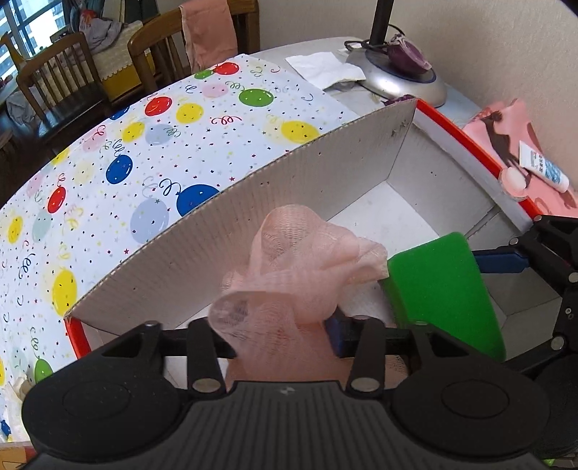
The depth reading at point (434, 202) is 215 millimetres.
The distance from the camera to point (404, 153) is 215 millimetres.
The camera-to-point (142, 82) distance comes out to 591 millimetres.
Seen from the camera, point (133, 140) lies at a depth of 287 millimetres.
